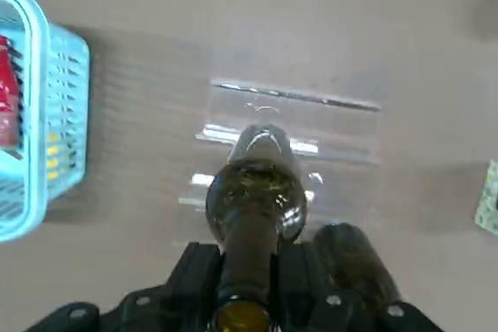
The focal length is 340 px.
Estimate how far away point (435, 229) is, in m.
0.624
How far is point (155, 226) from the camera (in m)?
0.620
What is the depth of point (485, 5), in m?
0.559
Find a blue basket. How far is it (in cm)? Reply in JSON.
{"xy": [13, 197], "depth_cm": 52.1}
